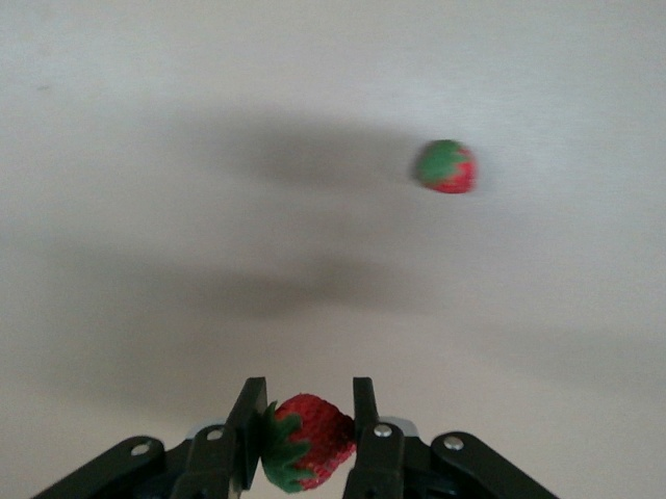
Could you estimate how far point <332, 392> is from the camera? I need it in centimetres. 30.6 cm.
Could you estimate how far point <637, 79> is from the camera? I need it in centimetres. 22.6 cm.
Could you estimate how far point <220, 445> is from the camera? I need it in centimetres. 11.0 cm.
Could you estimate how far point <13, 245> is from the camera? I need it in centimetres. 31.3 cm.
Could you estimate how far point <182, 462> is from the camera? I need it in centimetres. 11.0 cm.
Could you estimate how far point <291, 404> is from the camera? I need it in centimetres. 14.2 cm.
